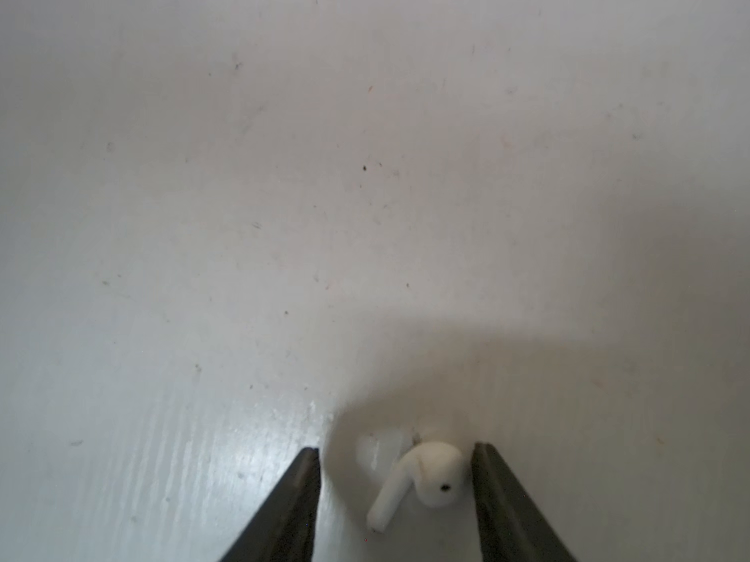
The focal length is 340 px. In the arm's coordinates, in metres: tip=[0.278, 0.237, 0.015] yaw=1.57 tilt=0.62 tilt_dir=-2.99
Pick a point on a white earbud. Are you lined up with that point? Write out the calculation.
White earbud: at (432, 466)
Spot straight below the gripper: (395, 453)
Offset right in the image: about 0.011 m
Offset up in the image: about -0.003 m
Image right, in the arm's axes = (cos(yaw), sin(yaw)) = (cos(1.57), sin(1.57)) = (0.001, 1.000)
Image up, in the arm's axes = (-sin(yaw), cos(yaw)) = (-1.000, 0.001)
Move = offset right * image right + offset up * image up = 0.011 * (0.001, 1.000) + (-0.003) * (-1.000, 0.001) = (0.003, 0.011) m
Target = tip + move = (0.278, 0.237) + (0.003, 0.011) = (0.281, 0.248) m
Length of the move = sqrt(0.003^2 + 0.011^2) = 0.011 m
Lined up (within 0.02 m)? 0.011 < 0.02, so yes
